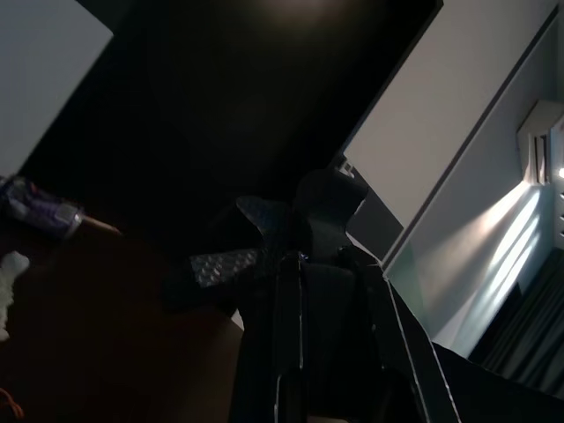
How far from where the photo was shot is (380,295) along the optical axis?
80 millimetres

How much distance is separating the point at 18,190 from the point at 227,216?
1.568 feet

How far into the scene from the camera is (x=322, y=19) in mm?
954

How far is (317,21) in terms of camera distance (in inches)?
37.29

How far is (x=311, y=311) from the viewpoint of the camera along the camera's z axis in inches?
3.23

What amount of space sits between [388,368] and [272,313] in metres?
0.025

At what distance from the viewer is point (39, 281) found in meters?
0.403

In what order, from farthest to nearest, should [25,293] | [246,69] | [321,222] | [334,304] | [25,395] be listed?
[246,69] → [25,293] → [25,395] → [321,222] → [334,304]

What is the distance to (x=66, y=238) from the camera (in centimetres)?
54.4

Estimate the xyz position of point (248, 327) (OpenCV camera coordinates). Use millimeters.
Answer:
(-8, 25, 79)

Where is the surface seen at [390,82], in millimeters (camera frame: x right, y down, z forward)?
(347, -418, 1162)

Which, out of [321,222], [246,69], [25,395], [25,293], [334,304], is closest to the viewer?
[334,304]

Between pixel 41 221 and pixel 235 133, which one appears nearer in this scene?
pixel 41 221

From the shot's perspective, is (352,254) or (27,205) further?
(27,205)

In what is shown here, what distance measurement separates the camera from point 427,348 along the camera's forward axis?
0.228ft

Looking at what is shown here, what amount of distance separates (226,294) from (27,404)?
0.810 feet

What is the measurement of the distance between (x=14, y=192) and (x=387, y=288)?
55.1 centimetres

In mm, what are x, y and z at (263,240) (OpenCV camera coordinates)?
(-7, 10, 126)

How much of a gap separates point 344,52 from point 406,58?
9.85 inches

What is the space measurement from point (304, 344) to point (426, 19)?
1346 millimetres

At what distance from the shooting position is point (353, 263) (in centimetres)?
9.7

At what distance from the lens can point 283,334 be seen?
2.73 inches

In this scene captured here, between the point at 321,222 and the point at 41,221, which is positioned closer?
the point at 321,222
